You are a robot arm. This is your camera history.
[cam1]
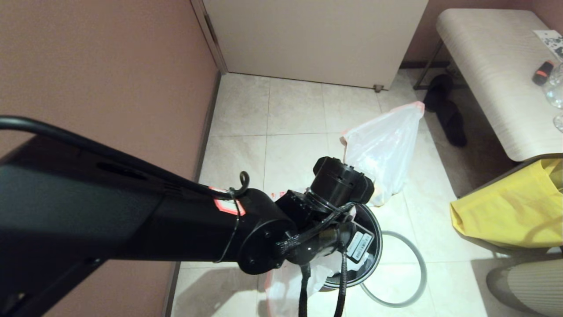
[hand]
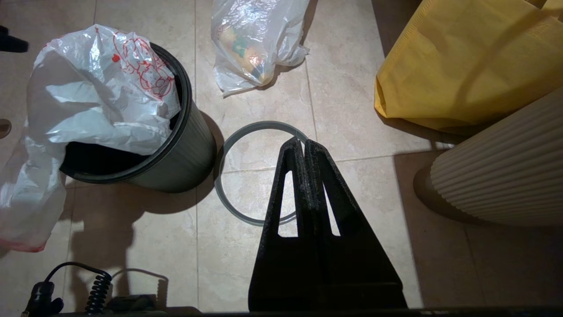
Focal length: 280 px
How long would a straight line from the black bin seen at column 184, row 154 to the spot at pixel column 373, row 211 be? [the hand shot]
approximately 42.6 cm
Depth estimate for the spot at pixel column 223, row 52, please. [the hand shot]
approximately 70.8 cm
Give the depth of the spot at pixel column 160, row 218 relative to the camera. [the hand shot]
approximately 66.2 cm
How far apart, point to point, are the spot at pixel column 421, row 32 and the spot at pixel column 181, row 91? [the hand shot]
approximately 45.0 cm
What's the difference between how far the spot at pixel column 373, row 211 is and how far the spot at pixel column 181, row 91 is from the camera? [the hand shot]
approximately 12.4 cm
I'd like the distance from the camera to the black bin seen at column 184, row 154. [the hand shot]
approximately 51.4 cm
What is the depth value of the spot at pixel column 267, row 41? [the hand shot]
approximately 68.9 cm
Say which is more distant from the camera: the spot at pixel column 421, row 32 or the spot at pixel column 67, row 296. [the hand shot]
the spot at pixel column 67, row 296
